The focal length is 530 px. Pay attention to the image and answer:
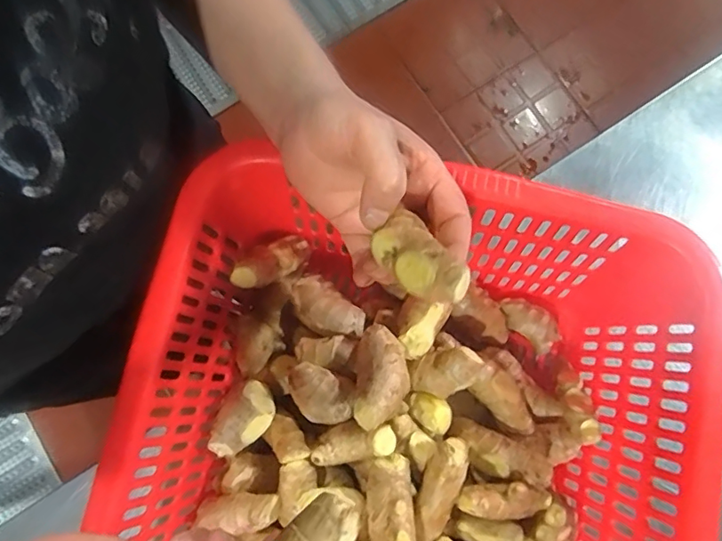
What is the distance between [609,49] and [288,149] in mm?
1374

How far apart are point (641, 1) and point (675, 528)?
1475 mm

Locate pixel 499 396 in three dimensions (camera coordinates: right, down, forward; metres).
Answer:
(0.099, 0.090, 0.379)

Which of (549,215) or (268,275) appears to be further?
(268,275)

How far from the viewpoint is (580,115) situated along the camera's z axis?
1366 millimetres

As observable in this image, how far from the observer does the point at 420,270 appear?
23.1 cm

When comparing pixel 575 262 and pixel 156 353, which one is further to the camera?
pixel 575 262

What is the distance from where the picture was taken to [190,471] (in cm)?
36.1

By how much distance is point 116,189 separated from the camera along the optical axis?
256mm

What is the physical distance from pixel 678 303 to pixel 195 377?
1.019 feet

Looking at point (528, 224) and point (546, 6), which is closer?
point (528, 224)

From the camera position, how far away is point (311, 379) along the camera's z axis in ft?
1.19

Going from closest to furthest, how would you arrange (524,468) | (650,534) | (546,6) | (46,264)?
(46,264) < (650,534) < (524,468) < (546,6)

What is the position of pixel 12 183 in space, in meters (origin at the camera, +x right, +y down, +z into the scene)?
(-0.145, -0.036, 0.221)

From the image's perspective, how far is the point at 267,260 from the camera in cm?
37.9

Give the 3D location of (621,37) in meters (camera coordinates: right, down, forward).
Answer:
(0.679, -0.605, 1.378)

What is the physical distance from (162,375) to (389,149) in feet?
0.62

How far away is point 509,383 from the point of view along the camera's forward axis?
0.39 m

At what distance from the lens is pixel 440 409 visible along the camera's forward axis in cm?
37.4

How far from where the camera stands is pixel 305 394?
1.194 ft

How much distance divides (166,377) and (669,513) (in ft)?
1.00

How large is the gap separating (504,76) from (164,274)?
1.27 metres

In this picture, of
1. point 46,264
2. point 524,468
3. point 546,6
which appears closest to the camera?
point 46,264
